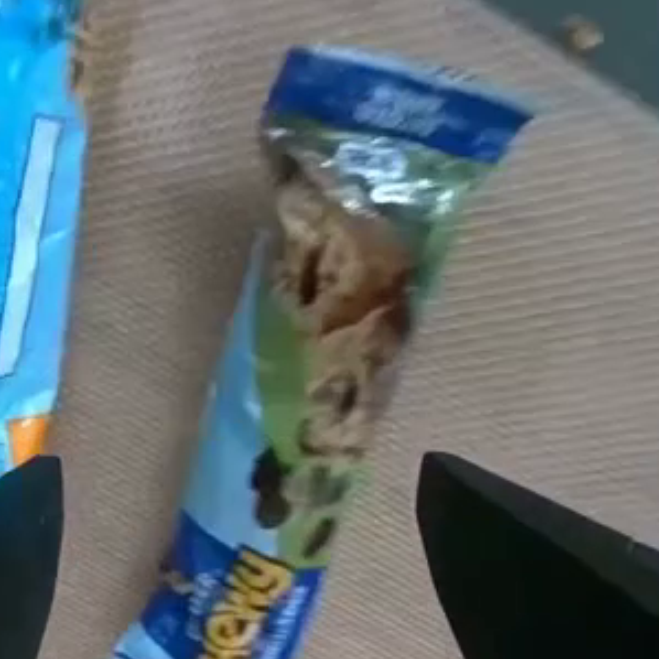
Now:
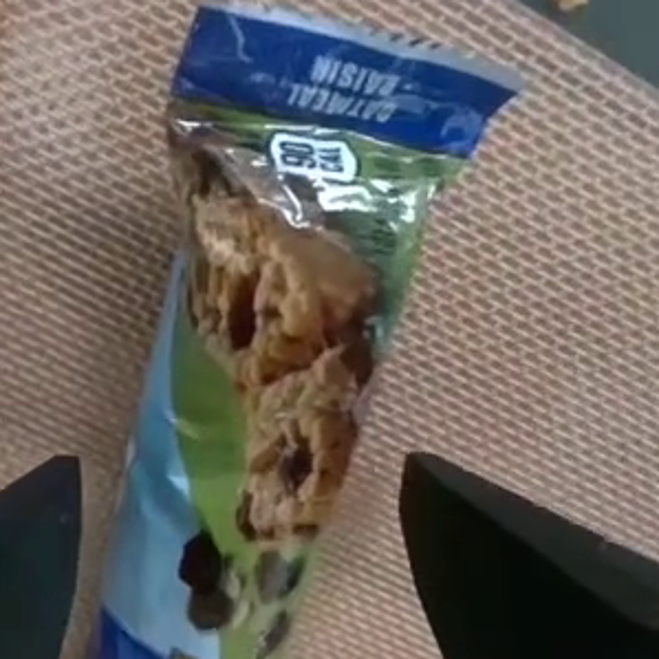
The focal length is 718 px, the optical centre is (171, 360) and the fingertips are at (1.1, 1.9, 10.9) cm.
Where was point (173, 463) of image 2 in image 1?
[248, 391]
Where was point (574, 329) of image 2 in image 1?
[580, 308]
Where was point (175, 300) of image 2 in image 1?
[258, 266]
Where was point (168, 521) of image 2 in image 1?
[241, 439]
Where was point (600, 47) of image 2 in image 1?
[611, 79]
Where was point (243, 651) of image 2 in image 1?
[296, 546]
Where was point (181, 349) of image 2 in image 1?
[261, 302]
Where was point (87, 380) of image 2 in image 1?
[181, 326]
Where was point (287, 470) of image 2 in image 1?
[338, 403]
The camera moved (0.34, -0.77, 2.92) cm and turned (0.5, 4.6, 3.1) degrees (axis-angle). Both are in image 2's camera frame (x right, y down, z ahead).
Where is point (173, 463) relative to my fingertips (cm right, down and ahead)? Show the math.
Match in image 1: (248, 391)
Lens distortion: small
Corrected for the turn = (248, 391) rotated by (-0.5, -4.6, -3.1) degrees = (192, 394)
Shift in y = 394 - 463 = -69 px
Pixels from centre = 394 - 360 = 34 px
Depth = (focal length * move down - pixels from centre * move ahead) / shift = (718 * (-0.77) - 34 * 2.92) / (-69) = (-552.86 - 99.28) / (-69) = -652.14 / (-69) = 9.5 cm
Right of the camera = (x - centre x) * depth / focal length = (173 - 171) * 9.5 / 718 = 0.0 cm
Down from the camera = (y - centre y) * depth / focal length = (463 - 360) * 9.5 / 718 = 1.4 cm
Offset = (right, down, depth) - fingertips = (0.0, 1.4, 9.5) - (1.1, 1.9, 10.9) = (-1.1, -0.5, -1.4) cm
Between the fingers? yes
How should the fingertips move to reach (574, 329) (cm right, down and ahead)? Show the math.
Match in image 1: (580, 308)
Lens distortion: small
Corrected for the turn = (580, 308) rotated by (-0.5, -4.6, -3.1) degrees = (504, 297)
Shift in x = 504 - 574 = -70 px
Pixels from centre = 504 - 171 = 333 px
Depth = (focal length * move right - pixels from centre * move ahead) / shift = (718 * 0.34 - 333 * 2.92) / (-70) = (244.12 - 972.36) / (-70) = -728.24 / (-70) = 10.4 cm
Right of the camera = (x - centre x) * depth / focal length = (574 - 171) * 10.4 / 718 = 5.8 cm
Down from the camera = (y - centre y) * depth / focal length = (329 - 360) * 10.4 / 718 = -0.4 cm
Offset = (right, down, depth) - fingertips = (5.8, -0.4, 10.4) - (1.1, 1.9, 10.9) = (4.7, -2.3, -0.5) cm
Between the fingers? no
